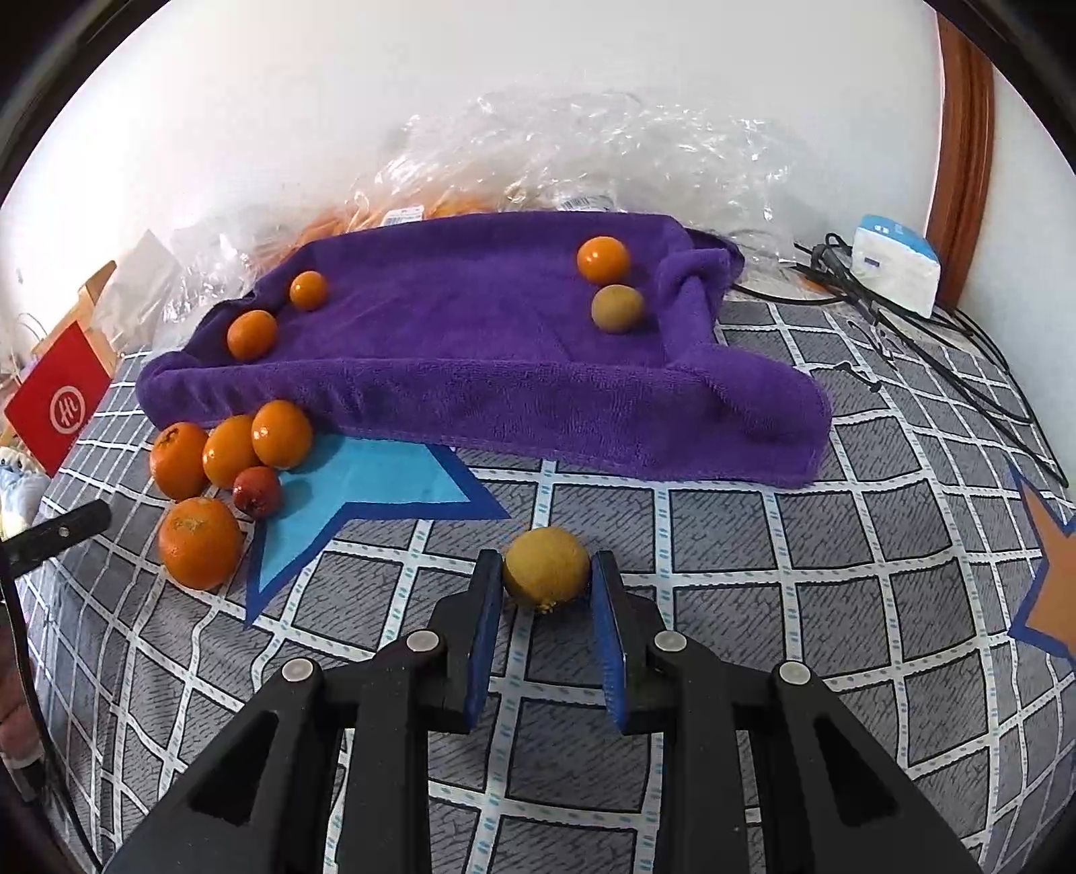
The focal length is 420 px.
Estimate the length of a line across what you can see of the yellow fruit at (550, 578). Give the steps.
Physical span ≈ 2.3 cm
Edges: (535, 528), (559, 606)
Span in pixels = √((559 − 535)² + (606 − 528)²) = 82 px
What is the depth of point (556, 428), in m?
0.149
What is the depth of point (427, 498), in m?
0.152
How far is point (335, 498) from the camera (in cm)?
15.5
